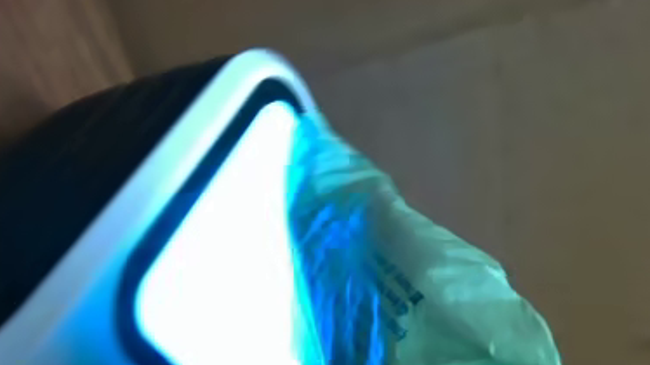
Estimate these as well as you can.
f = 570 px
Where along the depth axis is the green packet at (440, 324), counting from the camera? Roughly 7.5 cm from the viewpoint.
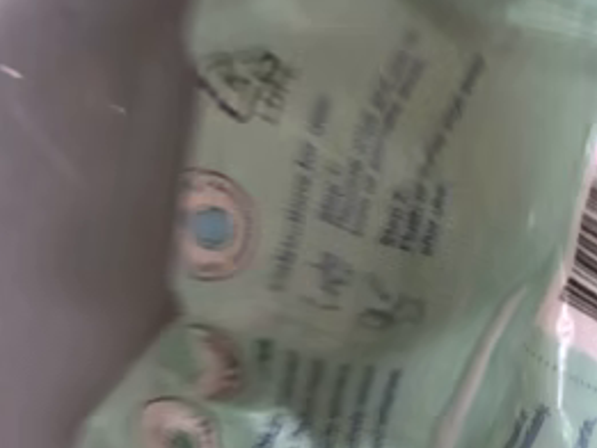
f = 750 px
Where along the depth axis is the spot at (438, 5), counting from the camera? Roughly 9.6 cm from the viewpoint.
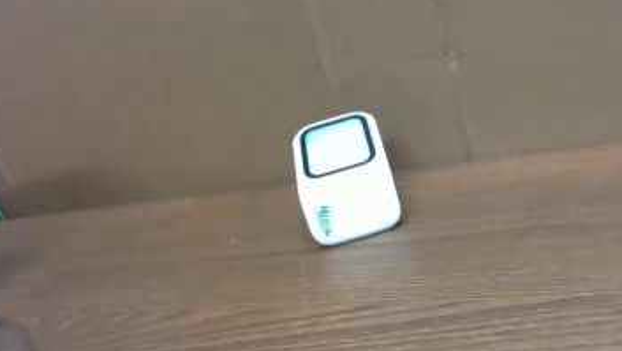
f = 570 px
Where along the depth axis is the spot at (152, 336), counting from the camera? Roughly 51.4 cm from the viewpoint.
